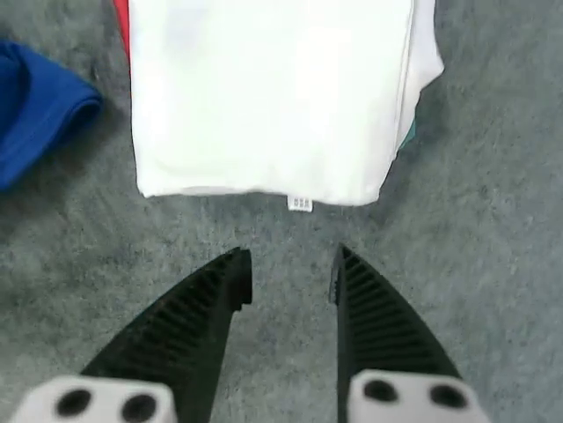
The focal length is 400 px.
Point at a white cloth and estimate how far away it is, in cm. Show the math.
Position in the image: (288, 97)
Edges: (133, 102), (416, 102)
Size in pixels = 416 - 133 = 283 px
Physical size ~ 15.9 cm
Distance from the camera = focal length * physical size / size in pixels = 400 * 15.9 / 283 = 22.5 cm
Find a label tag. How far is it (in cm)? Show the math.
Position in the image: (296, 204)
Edges: (288, 203), (312, 205)
Size in pixels = sqrt((312 - 288)**2 + (205 - 203)**2) = 24 px
Physical size ~ 1.5 cm
Distance from the camera = focal length * physical size / size in pixels = 400 * 1.5 / 24 = 25.0 cm
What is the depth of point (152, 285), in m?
0.28
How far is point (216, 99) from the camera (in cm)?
21.9
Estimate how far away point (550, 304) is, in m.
0.33
